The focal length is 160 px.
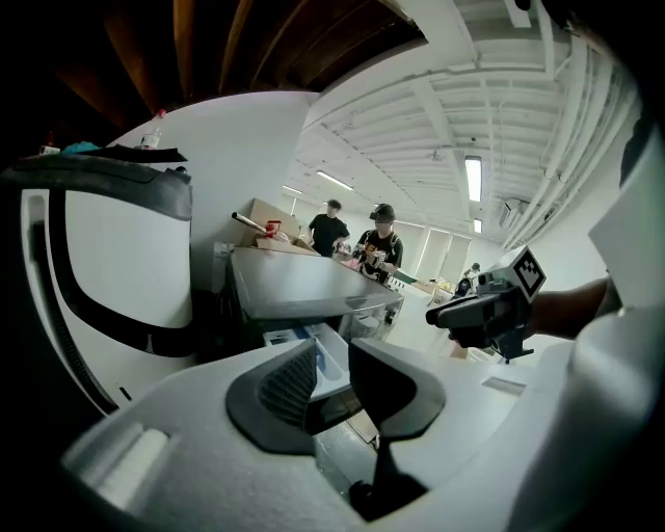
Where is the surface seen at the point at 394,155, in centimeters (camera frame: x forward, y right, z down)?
(237.5, 112.1, -192.7)

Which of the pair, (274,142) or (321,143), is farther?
(321,143)

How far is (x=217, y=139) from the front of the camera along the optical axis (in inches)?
38.47

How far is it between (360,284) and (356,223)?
19.898ft

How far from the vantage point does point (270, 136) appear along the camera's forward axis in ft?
4.135

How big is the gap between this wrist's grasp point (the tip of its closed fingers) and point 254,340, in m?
0.241

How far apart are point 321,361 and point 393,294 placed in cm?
44.6

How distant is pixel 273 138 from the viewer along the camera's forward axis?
1292 millimetres

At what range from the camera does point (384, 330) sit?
0.563m

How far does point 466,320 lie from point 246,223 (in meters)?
1.054

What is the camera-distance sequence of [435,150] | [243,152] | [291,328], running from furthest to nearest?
1. [435,150]
2. [243,152]
3. [291,328]

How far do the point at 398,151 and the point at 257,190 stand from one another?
2.241 meters

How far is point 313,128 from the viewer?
1989 millimetres

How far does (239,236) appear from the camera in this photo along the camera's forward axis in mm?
1486

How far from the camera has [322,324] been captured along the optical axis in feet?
1.156

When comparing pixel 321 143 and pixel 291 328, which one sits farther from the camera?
pixel 321 143

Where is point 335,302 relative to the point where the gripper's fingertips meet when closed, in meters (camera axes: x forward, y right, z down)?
(0.287, 0.001, 0.049)

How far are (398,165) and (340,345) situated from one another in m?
3.425

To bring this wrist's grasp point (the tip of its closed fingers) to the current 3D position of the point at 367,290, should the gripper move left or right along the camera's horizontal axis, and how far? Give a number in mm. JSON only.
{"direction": "right", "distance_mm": 127}

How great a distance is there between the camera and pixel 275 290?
365 mm

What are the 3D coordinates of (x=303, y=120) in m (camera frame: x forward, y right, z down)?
(1.378, -0.307, -1.598)

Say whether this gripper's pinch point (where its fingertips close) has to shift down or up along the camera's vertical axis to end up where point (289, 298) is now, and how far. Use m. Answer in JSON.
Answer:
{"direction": "down", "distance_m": 0.028}

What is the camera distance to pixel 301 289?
0.416m

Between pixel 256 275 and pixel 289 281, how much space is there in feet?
0.312

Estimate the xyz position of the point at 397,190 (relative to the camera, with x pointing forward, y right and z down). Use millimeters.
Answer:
(3936, 1822, -2006)

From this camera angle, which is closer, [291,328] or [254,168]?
[291,328]

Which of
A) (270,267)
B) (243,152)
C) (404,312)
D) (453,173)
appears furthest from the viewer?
(404,312)
